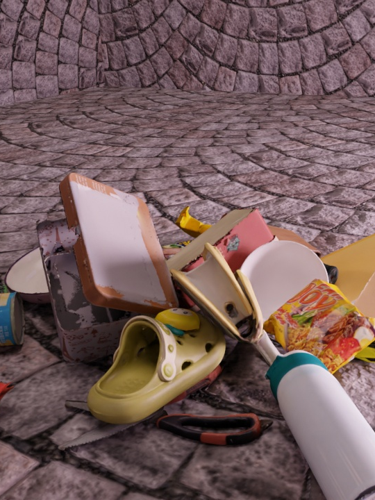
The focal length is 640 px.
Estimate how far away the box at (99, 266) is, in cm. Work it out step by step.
Edges: (71, 173), (111, 354)
Actual size across the view ≈ 22.5 cm
Apparent size = sqrt((111 - 71)^2 + (354 - 173)^2) = 185 px
Distance = focal length * actual size / apparent size = 640 * 22.5 / 185 = 77.8 cm
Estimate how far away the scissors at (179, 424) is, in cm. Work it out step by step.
Edges: (58, 446), (253, 441)
Actual size across the view ≈ 20.3 cm
Apparent size = sqrt((253 - 58)^2 + (446 - 441)^2) = 195 px
Distance = focal length * actual size / apparent size = 640 * 20.3 / 195 = 66.6 cm
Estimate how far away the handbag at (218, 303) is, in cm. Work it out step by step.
Edges: (170, 265), (269, 364)
Actual size across the view ≈ 16.3 cm
Apparent size = sqrt((269 - 170)^2 + (364 - 265)^2) = 140 px
Distance = focal length * actual size / apparent size = 640 * 16.3 / 140 = 74.5 cm
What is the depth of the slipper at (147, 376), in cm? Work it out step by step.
Edges: (89, 410), (216, 324)
Actual size across the view ≈ 16.4 cm
Apparent size = sqrt((216 - 89)^2 + (410 - 324)^2) = 153 px
Distance = focal length * actual size / apparent size = 640 * 16.4 / 153 = 68.6 cm
